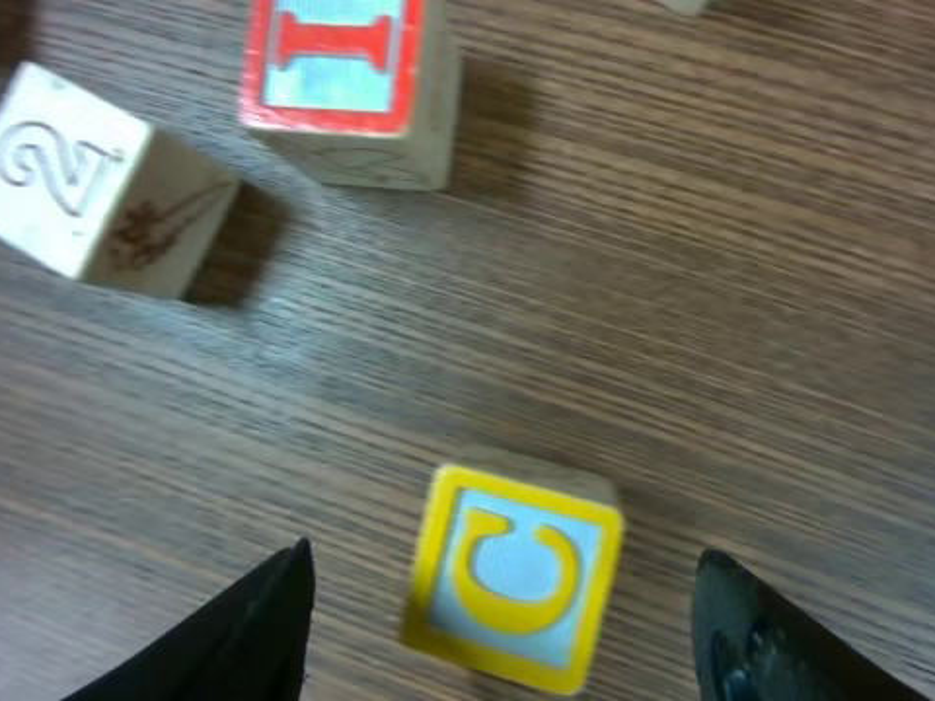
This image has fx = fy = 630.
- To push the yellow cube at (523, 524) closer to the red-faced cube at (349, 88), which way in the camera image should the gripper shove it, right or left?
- Left.
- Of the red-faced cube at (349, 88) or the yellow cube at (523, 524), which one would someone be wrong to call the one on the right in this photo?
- The red-faced cube.
